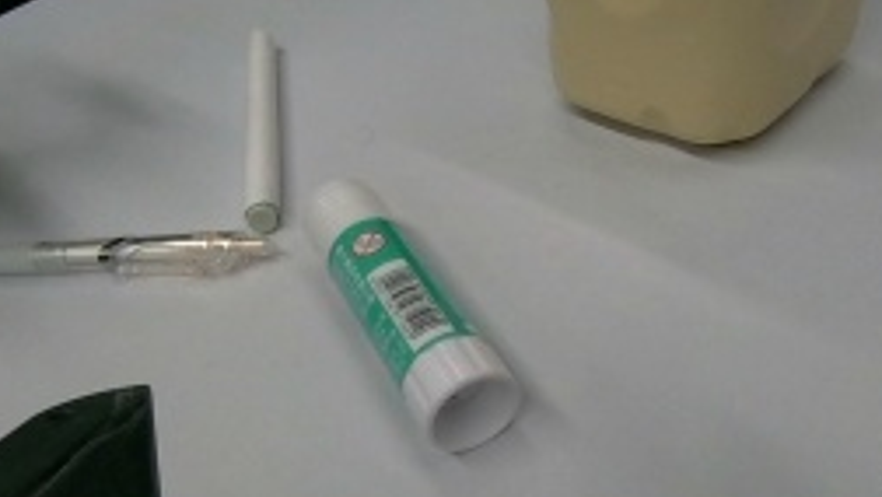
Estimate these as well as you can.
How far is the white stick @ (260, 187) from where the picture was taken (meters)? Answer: Approximately 0.271 m.
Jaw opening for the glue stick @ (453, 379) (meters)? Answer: About 0.021 m across.
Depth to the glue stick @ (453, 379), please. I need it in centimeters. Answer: It's about 17.5 cm away.
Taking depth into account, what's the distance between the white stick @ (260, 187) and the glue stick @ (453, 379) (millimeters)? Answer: ~135 mm
